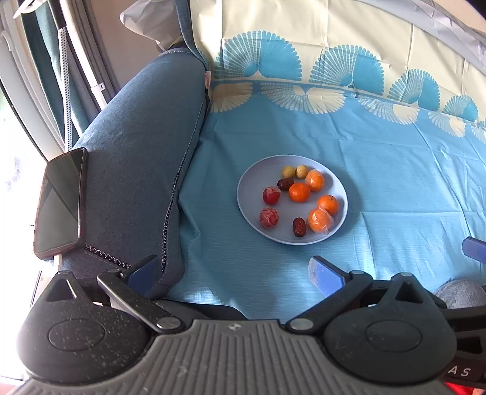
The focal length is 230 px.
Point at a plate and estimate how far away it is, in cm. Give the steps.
Location: (264, 173)
Opposite edges: (240, 179), (344, 220)
Span in the image = √((344 − 240)² + (220 − 179)²) = 112 px
Physical span ≈ 19.8 cm
Distance = focal length × physical span ÷ span in the image = 230 × 19.8 ÷ 112 = 40.7 cm
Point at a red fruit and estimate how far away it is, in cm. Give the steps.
Location: (269, 215)
Opposite edges: (269, 207), (269, 228)
Span in the image = 228 − 207 = 21 px
Physical span ≈ 3.4 cm
Distance = focal length × physical span ÷ span in the image = 230 × 3.4 ÷ 21 = 37.2 cm
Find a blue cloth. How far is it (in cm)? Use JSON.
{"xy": [414, 181], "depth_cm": 40.7}
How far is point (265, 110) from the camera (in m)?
0.59
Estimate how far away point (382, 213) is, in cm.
37.1
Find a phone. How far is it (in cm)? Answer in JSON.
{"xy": [59, 218], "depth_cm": 20.3}
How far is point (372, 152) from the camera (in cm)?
47.0
